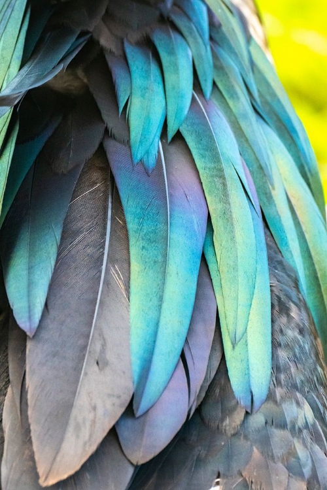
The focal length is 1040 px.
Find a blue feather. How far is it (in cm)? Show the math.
Position in the image: (159, 259)
Edges: (144, 411), (163, 145)
Span in pixels = sqrt((163 - 144)**2 + (411 - 145)**2) = 267 px
Real span ~ 10.5 cm
Depth = focal length * real span / span in pixels = 1040 * 10.5 / 267 = 40.9 cm
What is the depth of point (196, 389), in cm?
38.9
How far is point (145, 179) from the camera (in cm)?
42.2
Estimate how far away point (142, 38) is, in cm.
46.1
